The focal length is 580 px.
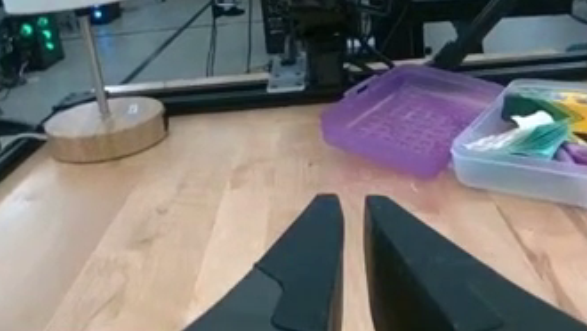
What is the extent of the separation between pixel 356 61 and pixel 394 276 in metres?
0.730

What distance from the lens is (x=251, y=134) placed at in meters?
0.678

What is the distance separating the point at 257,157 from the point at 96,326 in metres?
0.271

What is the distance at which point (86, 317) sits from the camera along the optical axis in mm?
396

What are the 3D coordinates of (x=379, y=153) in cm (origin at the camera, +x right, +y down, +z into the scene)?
(8.2, -1.2, 54.5)

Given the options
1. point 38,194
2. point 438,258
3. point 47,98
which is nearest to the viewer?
point 438,258

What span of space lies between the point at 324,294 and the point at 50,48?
547.4 centimetres

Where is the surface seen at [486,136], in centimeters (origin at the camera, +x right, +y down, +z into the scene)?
(18.9, -2.9, 55.9)

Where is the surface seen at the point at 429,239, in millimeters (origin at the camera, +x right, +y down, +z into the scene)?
(20, 11, 85)

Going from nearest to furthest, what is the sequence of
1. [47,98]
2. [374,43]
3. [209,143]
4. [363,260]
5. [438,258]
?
[438,258]
[363,260]
[209,143]
[374,43]
[47,98]

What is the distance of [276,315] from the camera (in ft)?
0.210

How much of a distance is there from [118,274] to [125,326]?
0.210 ft

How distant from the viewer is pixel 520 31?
106.8 cm

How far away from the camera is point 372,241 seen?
0.094 m

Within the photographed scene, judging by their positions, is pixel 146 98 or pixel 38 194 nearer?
pixel 38 194

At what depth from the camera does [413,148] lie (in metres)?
0.560

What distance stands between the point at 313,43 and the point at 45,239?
1.332ft

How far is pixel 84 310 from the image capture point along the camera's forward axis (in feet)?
1.319

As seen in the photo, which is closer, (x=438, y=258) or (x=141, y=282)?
(x=438, y=258)

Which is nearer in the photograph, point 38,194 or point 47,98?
point 38,194

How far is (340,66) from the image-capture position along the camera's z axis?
750 mm

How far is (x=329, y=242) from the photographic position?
0.085 meters

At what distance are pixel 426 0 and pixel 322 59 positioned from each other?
44.4 cm
